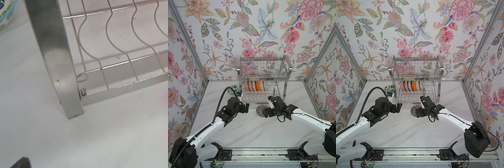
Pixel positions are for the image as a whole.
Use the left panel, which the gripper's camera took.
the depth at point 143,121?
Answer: 11in
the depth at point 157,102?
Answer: 11in
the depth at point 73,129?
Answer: 11in
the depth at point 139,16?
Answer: 13in
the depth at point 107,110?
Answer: 11in
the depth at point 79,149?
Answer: 11in
